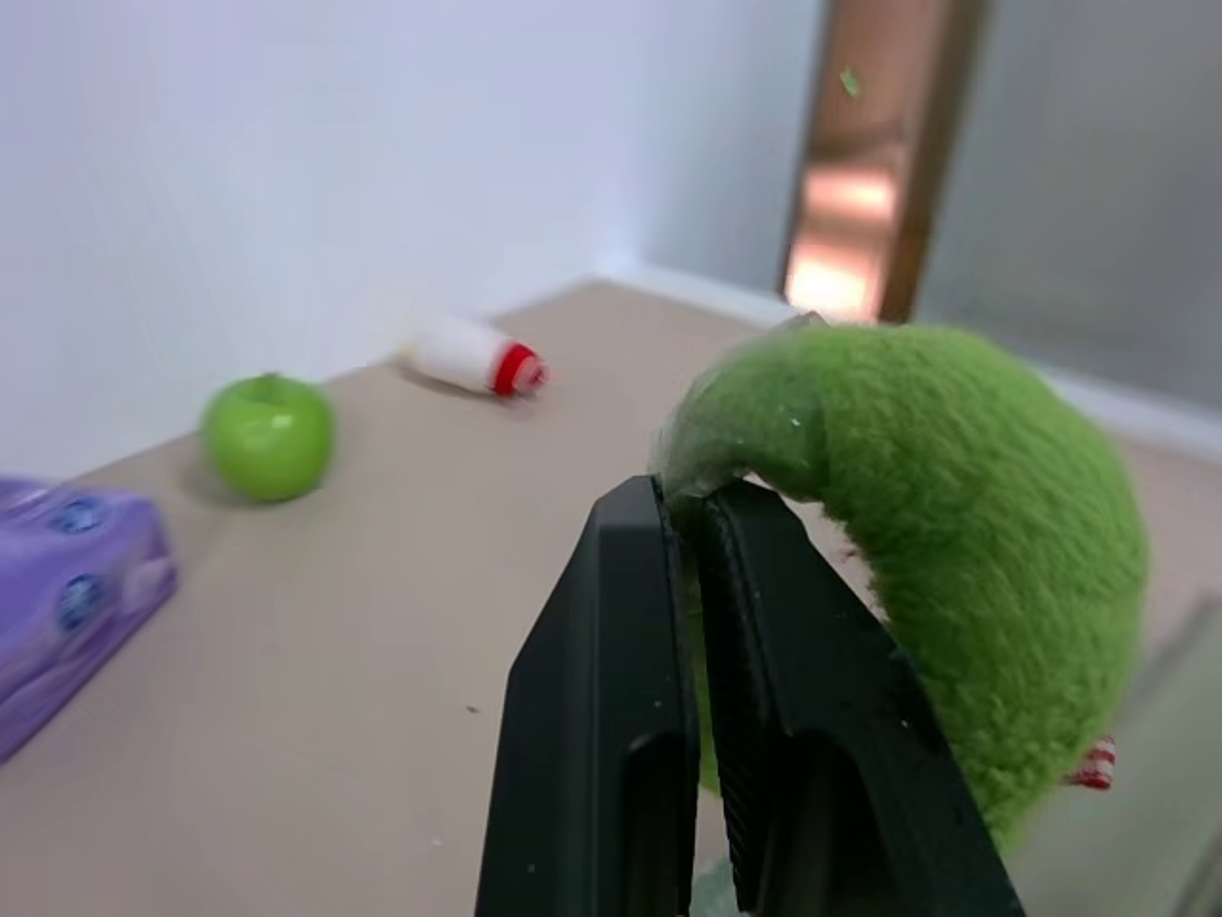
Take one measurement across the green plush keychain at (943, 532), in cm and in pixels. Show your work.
True span ≈ 5.3 cm
Endpoints: (753, 340), (1116, 706)
Apparent span = √((1116 - 753)² + (706 - 340)²) = 515 px
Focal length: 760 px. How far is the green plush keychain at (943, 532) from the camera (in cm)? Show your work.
Depth = focal length · true span / apparent span = 760 · 5.3 / 515 = 7.8 cm
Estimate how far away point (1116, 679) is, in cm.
7.1
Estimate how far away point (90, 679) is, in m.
0.325
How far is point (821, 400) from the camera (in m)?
0.082
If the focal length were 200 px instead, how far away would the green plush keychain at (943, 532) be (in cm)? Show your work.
Depth = focal length · true span / apparent span = 200 · 5.3 / 515 = 2.1 cm
